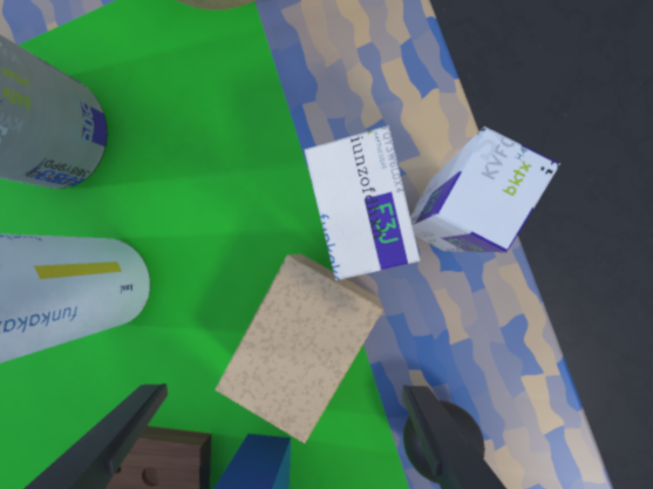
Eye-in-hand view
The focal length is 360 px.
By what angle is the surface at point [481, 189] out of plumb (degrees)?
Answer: 90
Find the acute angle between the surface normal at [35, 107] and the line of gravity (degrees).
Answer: 90
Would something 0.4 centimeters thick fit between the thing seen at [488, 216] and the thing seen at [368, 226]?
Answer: Yes.
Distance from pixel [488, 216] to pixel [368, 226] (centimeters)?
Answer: 3.8
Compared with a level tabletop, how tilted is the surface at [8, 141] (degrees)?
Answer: 90
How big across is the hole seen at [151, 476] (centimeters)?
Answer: 1.2
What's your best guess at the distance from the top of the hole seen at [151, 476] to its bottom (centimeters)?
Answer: 0.3
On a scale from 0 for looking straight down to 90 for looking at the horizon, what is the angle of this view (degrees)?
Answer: 6
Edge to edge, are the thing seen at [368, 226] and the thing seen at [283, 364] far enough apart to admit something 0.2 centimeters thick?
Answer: Yes.
